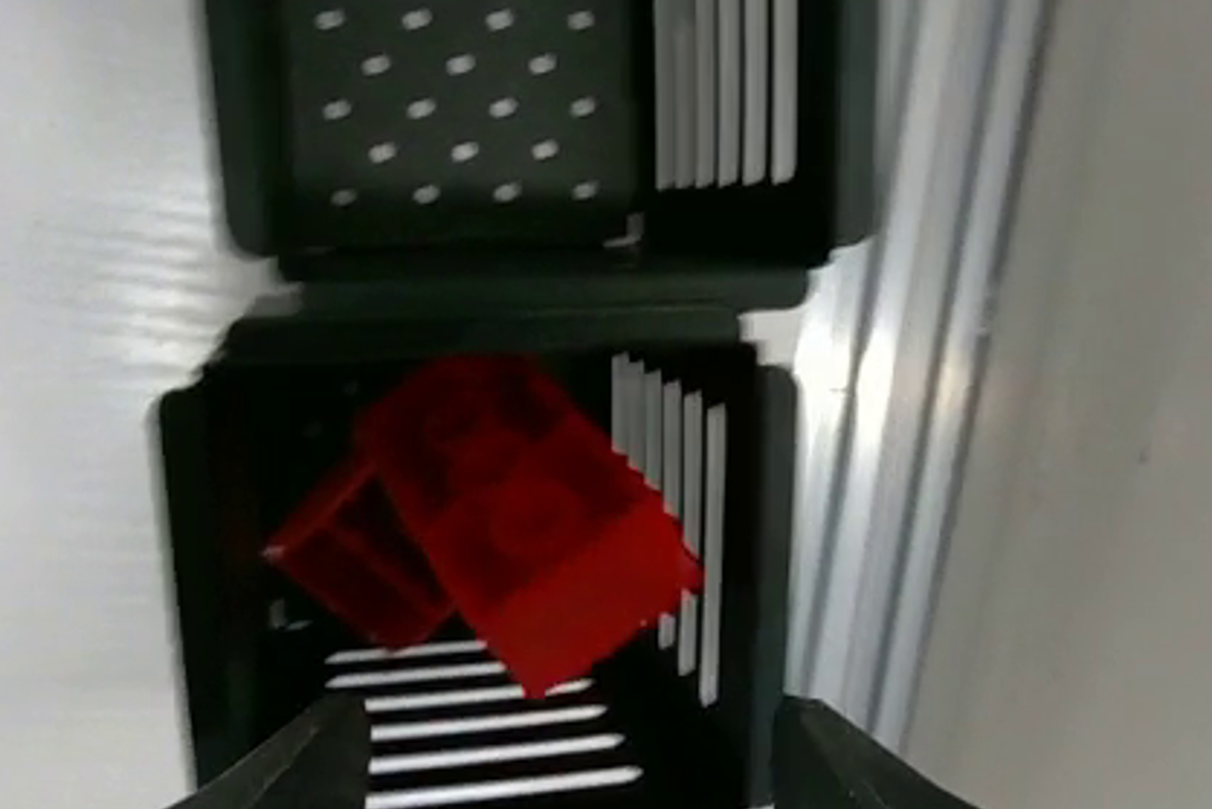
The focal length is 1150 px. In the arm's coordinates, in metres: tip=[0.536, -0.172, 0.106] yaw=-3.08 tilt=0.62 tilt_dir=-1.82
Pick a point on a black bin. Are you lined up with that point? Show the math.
Black bin: pixel (221, 595)
Where the gripper would land, going straight down: (458, 511)
Offset right in the image: about -0.044 m
Offset up in the image: about 0.013 m (measured parallel to the ground, though from here the point appears below the landing spot)
Image right, in the arm's axes = (cos(yaw), sin(yaw)) = (cos(-3.08), sin(-3.08)) = (-0.998, -0.062)
Image up, in the arm's axes = (-sin(yaw), cos(yaw)) = (0.062, -0.998)
Move = offset right * image right + offset up * image up = -0.044 * (-0.998, -0.062) + 0.013 * (0.062, -0.998) = (0.045, -0.010) m
Goal = tip + move = (0.536, -0.172) + (0.045, -0.010) = (0.581, -0.182) m
Length of the move = sqrt(0.045^2 + (-0.010)^2) = 0.046 m
Lined up (within 0.02 m)? 0.046 >= 0.02, so no
